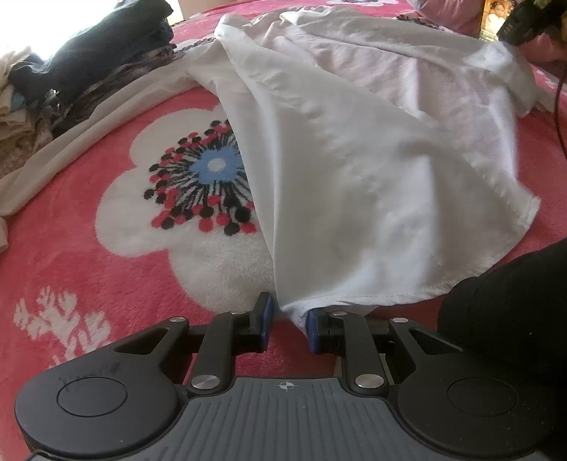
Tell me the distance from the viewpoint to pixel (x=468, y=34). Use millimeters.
roughly 382 millimeters
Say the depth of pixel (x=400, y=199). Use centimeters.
roughly 15.8 centimeters
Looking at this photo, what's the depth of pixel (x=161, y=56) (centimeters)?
roughly 41.4 centimeters
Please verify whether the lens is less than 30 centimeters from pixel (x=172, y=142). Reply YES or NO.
YES
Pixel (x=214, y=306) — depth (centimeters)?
roughly 15.8 centimeters
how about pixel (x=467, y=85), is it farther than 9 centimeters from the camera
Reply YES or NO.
YES
